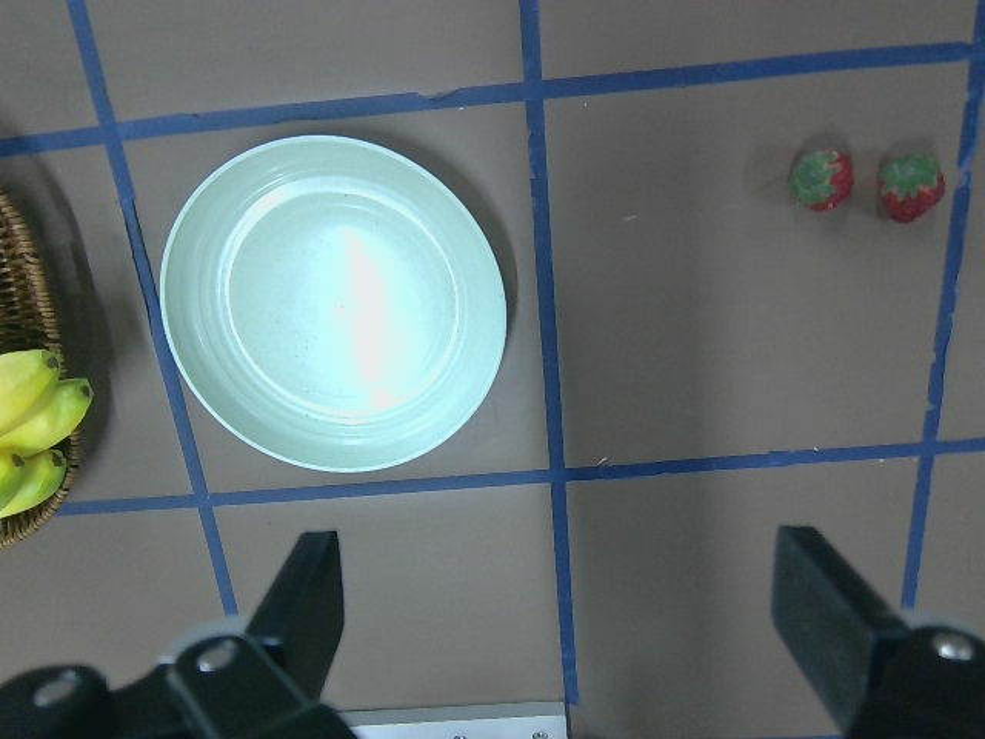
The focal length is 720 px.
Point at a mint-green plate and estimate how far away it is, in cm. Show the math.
Pixel: (333, 304)
Endpoints: (207, 178), (457, 429)
Size in pixels = sqrt((457 - 207)**2 + (429 - 178)**2) = 354 px
True size ~ 19.7 cm
Depth = focal length * true size / size in pixels = 720 * 19.7 / 354 = 40.1 cm
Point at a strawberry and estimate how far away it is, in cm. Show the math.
Pixel: (911, 180)
Endpoints: (899, 158), (923, 213)
Size in pixels = sqrt((923 - 899)**2 + (213 - 158)**2) = 60 px
True size ~ 3.2 cm
Depth = focal length * true size / size in pixels = 720 * 3.2 / 60 = 38.4 cm
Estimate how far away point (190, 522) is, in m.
0.490
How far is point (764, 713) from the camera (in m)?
0.541
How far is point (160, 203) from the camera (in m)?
0.415
